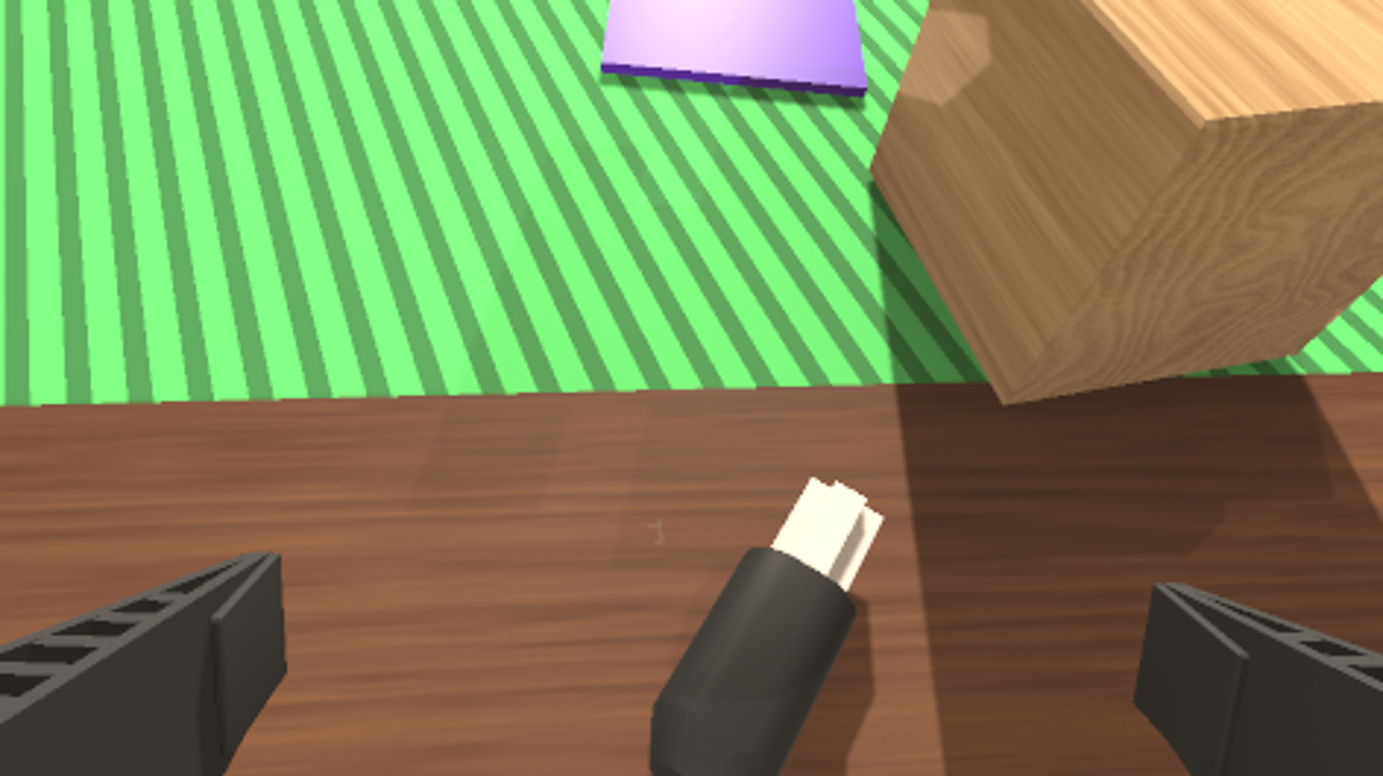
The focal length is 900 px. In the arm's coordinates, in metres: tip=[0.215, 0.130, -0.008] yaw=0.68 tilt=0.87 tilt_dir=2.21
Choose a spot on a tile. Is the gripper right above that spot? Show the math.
Tile: at (733, 13)
Spot straight below the gripper: (695, 671)
Error right in the picture ≈ 0.014 m
Error up in the picture ≈ 0.165 m
Picture right, in the arm's axes = (cos(yaw), sin(yaw)) = (cos(0.68), sin(0.68)) = (0.778, 0.629)
Picture up, in the arm's axes = (-sin(yaw), cos(yaw)) = (-0.629, 0.778)
Move = error right × picture right + error up × picture up = 0.014 × (0.778, 0.629) + 0.165 × (-0.629, 0.778) = (-0.093, 0.137) m
Target = tip + move = (0.215, 0.130) + (-0.093, 0.137) = (0.122, 0.267) m
Distance to move = √((-0.093)² + 0.137²) = 0.166 m
Lined up (within 0.02 m)? 0.166 ≥ 0.02, so no
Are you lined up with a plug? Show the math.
Plug: at (763, 657)
Spot straight below the gripper: (695, 671)
Error right in the picture ≈ 0.008 m
Error up in the picture ≈ 0.002 m
Picture right, in the arm's axes = (cos(yaw), sin(yaw)) = (cos(0.68), sin(0.68)) = (0.778, 0.629)
Picture up, in the arm's axes = (-sin(yaw), cos(yaw)) = (-0.629, 0.778)
Move = error right × picture right + error up × picture up = 0.008 × (0.778, 0.629) + 0.002 × (-0.629, 0.778) = (0.005, 0.007) m
Target = tip + move = (0.215, 0.130) + (0.005, 0.007) = (0.220, 0.137) m
Distance to move = √(0.005² + 0.007²) = 0.009 m
Lined up (within 0.02 m)? 0.009 < 0.02, so yes
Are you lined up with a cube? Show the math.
Cube: at (1164, 124)
Spot straight below the gripper: (695, 671)
Error right in the picture ≈ 0.054 m
Error up in the picture ≈ 0.058 m
Picture right, in the arm's axes = (cos(yaw), sin(yaw)) = (cos(0.68), sin(0.68)) = (0.778, 0.629)
Picture up, in the arm's axes = (-sin(yaw), cos(yaw)) = (-0.629, 0.778)
Move = error right × picture right + error up × picture up = 0.054 × (0.778, 0.629) + 0.058 × (-0.629, 0.778) = (0.006, 0.079) m
Target = tip + move = (0.215, 0.130) + (0.006, 0.079) = (0.221, 0.209) m
Distance to move = √(0.006² + 0.079²) = 0.079 m
Lined up (within 0.02 m)? 0.079 ≥ 0.02, so no
